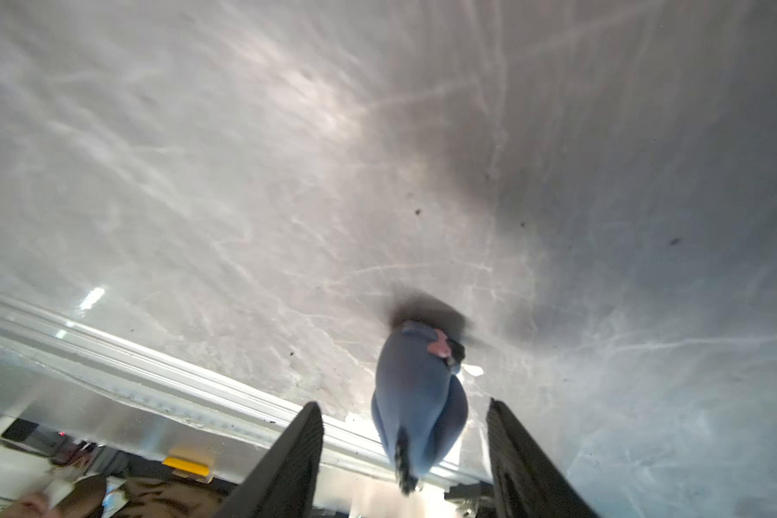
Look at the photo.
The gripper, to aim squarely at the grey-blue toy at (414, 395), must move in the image up.
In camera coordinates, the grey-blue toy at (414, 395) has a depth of 9 centimeters.
